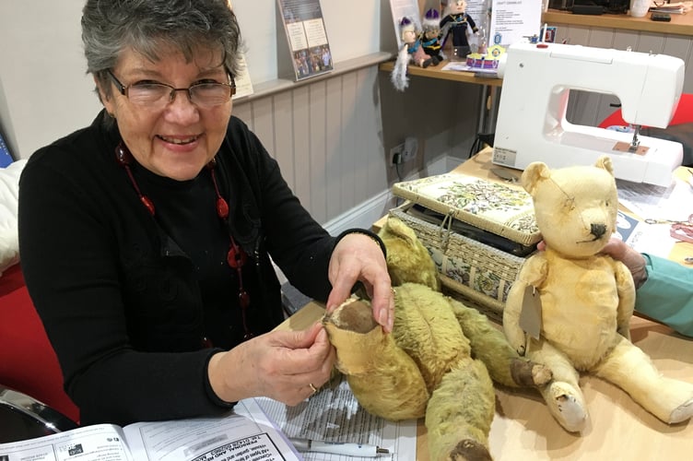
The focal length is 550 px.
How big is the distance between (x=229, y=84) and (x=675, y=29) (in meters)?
2.64

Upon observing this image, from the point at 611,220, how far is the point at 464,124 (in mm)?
2739

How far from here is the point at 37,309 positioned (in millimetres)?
861

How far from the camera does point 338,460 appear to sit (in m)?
0.79

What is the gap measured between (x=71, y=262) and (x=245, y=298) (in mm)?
367

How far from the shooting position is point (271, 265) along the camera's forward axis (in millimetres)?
1222

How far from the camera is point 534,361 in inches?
34.9

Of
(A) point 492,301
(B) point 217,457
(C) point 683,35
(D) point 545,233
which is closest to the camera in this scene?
(B) point 217,457

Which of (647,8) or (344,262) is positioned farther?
(647,8)

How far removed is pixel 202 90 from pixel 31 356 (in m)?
0.61

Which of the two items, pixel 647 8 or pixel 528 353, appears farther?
pixel 647 8

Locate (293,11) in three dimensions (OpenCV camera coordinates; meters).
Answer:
(-0.19, -0.80, 2.03)

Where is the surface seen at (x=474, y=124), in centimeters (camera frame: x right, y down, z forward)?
(82, -68, 354)

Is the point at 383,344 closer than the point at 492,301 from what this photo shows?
Yes

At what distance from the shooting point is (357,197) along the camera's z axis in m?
2.81

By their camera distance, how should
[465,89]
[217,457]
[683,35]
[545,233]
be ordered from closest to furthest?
[217,457] < [545,233] < [683,35] < [465,89]

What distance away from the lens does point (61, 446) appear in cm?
71

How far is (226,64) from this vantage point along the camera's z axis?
909 mm

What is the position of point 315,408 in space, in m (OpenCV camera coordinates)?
(-0.05, 0.28, 0.88)

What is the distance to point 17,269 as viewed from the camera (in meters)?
1.12

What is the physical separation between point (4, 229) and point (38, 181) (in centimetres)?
28

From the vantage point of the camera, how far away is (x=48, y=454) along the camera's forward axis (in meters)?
0.69

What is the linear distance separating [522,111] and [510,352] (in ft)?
3.00
